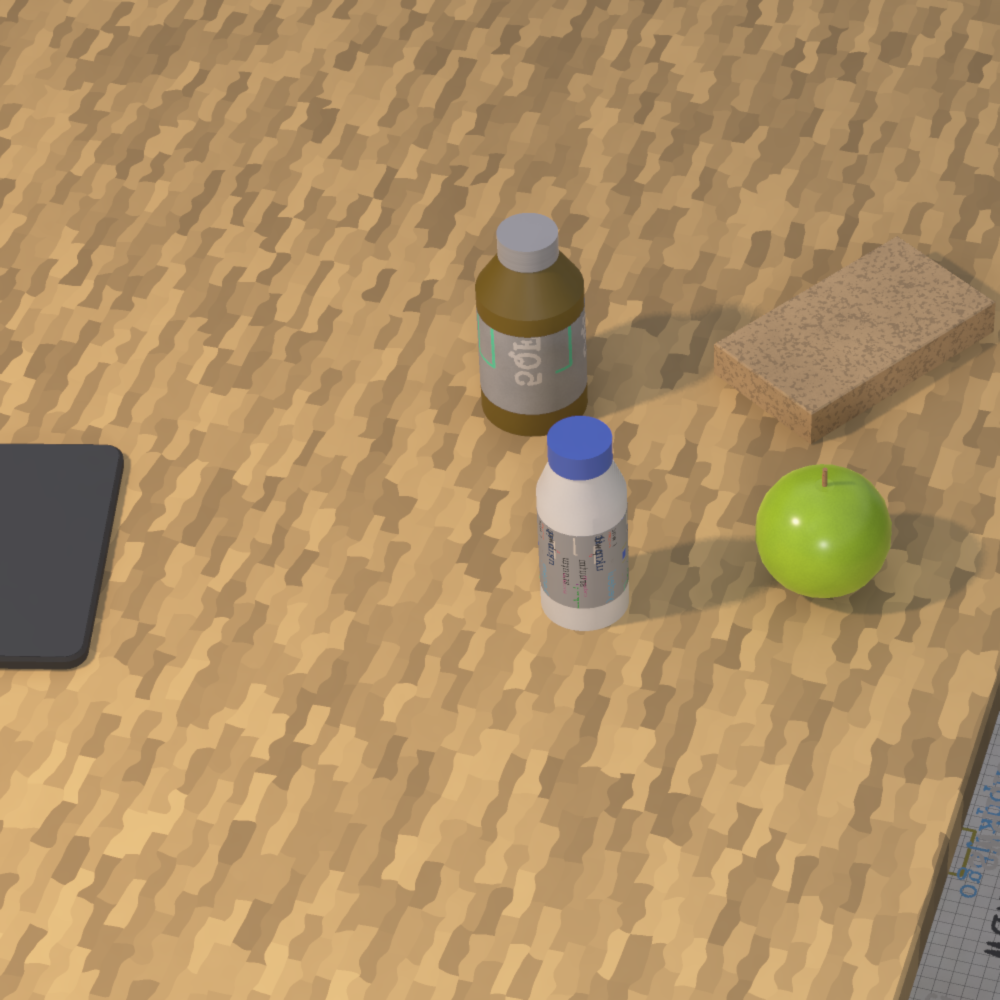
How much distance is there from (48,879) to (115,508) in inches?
9.39

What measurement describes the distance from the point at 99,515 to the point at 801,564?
0.348 metres

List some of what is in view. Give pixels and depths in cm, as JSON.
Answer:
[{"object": "box", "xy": [853, 339], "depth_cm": 192.3}]

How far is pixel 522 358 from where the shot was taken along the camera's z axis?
1876 mm

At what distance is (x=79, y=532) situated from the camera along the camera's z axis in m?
1.861

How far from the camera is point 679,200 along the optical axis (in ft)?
6.704

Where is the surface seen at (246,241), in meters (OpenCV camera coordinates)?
(-0.135, -0.137, 2.033)

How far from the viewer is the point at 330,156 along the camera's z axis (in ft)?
6.834

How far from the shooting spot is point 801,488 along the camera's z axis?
1.791m

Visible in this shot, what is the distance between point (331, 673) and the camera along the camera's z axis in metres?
1.796

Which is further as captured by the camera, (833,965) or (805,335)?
(805,335)

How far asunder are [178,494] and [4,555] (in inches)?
3.72

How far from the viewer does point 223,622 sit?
1.824 m

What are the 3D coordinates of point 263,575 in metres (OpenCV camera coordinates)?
(-0.114, 0.036, 1.846)

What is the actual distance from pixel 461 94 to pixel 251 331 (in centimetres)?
22.4

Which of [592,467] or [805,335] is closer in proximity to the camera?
[592,467]

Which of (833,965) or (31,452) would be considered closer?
(833,965)

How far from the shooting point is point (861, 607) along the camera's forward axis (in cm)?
181.4
